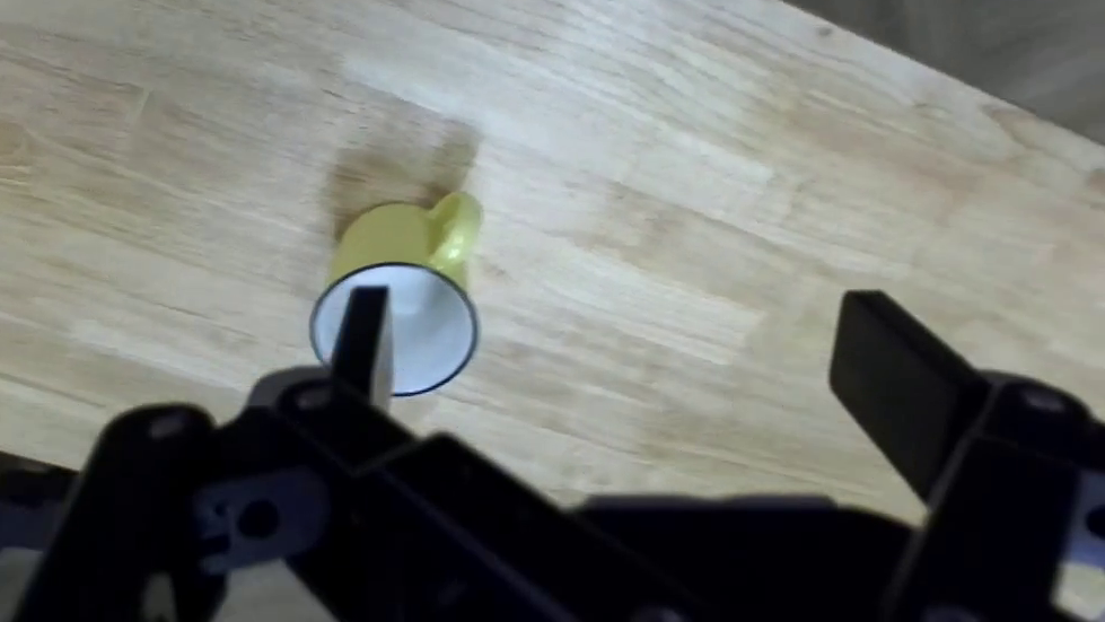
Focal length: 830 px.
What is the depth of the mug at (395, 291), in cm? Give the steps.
Real span ≈ 11.3 cm
Edges: (392, 387), (398, 203)
Apparent span = √((398 - 392)² + (387 - 203)²) = 184 px
Distance from the camera = focal length × real span / apparent span = 830 × 11.3 / 184 = 51.0 cm
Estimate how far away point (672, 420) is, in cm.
63.4
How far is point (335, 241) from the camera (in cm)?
54.9
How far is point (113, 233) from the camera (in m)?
0.541
